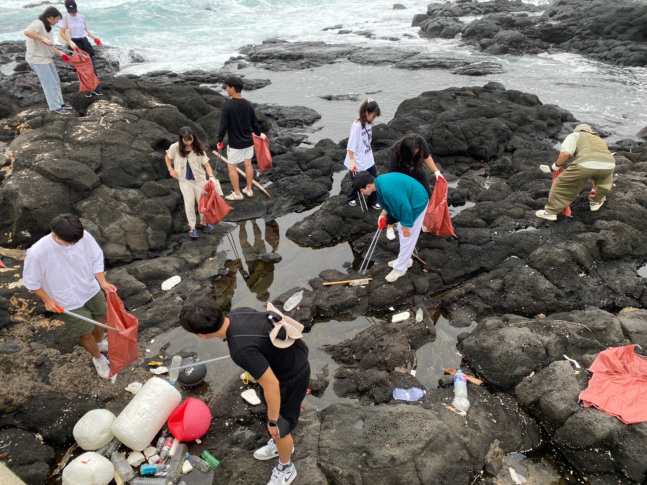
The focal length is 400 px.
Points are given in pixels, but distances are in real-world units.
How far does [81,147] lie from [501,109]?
11121 mm

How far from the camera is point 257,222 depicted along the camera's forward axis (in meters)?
8.44

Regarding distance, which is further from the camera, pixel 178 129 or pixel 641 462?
pixel 178 129

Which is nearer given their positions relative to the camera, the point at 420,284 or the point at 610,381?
the point at 610,381

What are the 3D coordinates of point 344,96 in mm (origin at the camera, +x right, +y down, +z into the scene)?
(873, -5961, 16359)

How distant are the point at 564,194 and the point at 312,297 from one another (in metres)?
4.52

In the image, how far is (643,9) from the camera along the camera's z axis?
21531 mm

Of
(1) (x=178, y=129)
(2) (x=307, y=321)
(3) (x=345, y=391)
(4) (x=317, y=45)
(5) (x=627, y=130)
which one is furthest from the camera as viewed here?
(4) (x=317, y=45)

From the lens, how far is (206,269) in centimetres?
690

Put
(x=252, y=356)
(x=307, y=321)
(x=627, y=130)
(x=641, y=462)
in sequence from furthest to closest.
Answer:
(x=627, y=130) > (x=307, y=321) > (x=641, y=462) > (x=252, y=356)

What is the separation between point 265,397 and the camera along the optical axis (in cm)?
301

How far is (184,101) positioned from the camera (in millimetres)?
11195

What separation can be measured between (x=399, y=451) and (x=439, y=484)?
448mm

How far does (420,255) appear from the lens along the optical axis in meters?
6.65

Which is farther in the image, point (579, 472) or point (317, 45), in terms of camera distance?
point (317, 45)

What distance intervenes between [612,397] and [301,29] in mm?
34001

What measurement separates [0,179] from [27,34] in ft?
10.3

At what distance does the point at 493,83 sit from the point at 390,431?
13.7 meters

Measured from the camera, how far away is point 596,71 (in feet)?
61.9

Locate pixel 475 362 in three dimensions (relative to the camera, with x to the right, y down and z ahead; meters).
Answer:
(1.89, 1.49, 5.00)

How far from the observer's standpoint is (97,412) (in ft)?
13.6

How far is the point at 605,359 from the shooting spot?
428cm

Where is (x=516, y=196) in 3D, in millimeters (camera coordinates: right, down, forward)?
(3849, -912, 8000)
